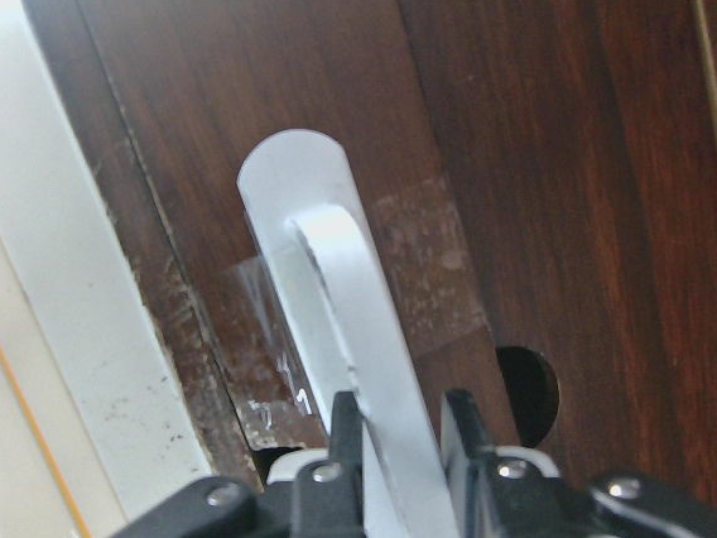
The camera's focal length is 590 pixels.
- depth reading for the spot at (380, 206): 0.17 m.
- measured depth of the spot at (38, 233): 0.16 m.
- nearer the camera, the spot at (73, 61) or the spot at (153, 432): The spot at (73, 61).
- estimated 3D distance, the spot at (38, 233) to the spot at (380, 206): 0.09 m.
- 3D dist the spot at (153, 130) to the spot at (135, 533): 0.10 m.
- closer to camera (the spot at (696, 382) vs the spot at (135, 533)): The spot at (135, 533).
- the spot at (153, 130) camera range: 0.15 m.
